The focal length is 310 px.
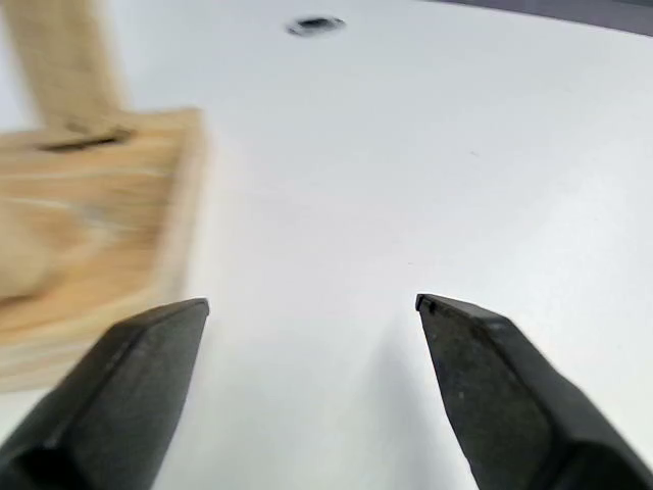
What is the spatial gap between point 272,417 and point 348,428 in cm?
2.5

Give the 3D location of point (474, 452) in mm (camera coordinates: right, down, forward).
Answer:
(34, 41, 69)

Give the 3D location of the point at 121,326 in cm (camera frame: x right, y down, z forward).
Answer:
(-4.4, 1.3, 6.8)

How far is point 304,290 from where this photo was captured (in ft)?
0.430

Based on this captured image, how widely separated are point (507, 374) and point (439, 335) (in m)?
0.028

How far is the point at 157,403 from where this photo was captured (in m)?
0.070

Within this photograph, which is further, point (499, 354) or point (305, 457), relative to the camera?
point (305, 457)

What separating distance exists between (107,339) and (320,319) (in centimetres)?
7.3

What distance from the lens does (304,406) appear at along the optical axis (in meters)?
0.103

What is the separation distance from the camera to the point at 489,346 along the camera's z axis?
0.209 feet

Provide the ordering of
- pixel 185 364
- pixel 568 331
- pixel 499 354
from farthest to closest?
pixel 568 331 > pixel 185 364 > pixel 499 354

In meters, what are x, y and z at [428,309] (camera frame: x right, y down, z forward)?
(0.031, 0.013, 0.092)

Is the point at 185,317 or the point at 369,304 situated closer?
the point at 185,317

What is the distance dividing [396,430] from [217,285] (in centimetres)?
8.8

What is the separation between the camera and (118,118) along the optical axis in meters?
0.175

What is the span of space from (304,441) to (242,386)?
28mm

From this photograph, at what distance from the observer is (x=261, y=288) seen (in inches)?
5.20

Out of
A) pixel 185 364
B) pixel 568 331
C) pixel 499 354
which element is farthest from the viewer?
pixel 568 331

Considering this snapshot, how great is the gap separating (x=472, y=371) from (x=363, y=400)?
0.144 feet

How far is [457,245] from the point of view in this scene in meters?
0.144

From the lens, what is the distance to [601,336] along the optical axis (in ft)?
0.384

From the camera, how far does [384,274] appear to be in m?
0.135

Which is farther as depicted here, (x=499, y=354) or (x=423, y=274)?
(x=423, y=274)
